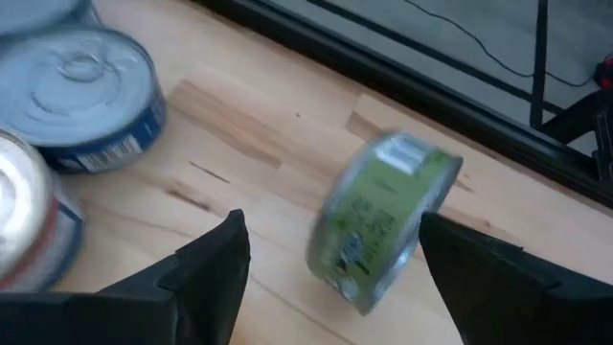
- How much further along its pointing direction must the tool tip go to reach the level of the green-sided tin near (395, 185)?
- The green-sided tin near (395, 185) is 0.5 inches ahead.
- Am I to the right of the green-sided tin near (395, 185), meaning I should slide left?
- No
